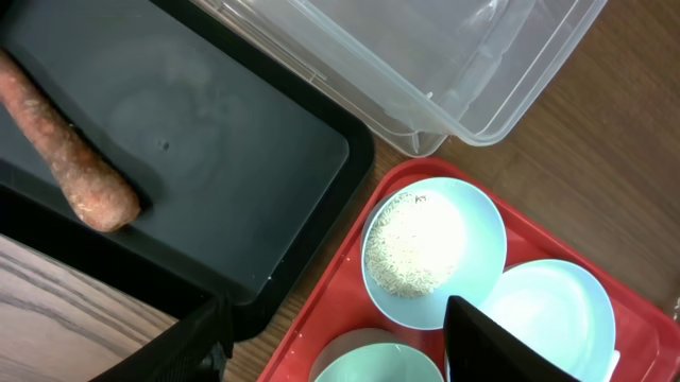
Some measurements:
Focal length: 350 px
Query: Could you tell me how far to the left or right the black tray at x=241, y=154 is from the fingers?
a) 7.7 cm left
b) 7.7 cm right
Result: a
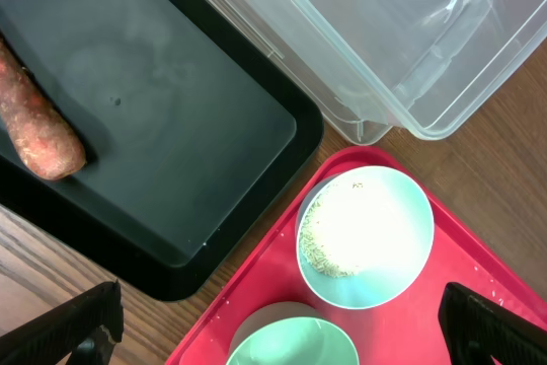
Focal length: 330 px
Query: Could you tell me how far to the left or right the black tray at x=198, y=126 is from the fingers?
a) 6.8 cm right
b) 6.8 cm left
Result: b
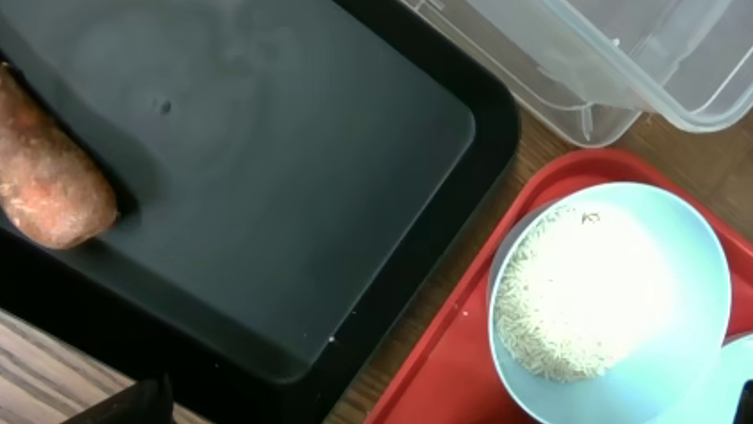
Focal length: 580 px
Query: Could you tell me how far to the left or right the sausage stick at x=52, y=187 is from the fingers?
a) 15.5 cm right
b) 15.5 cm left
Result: b
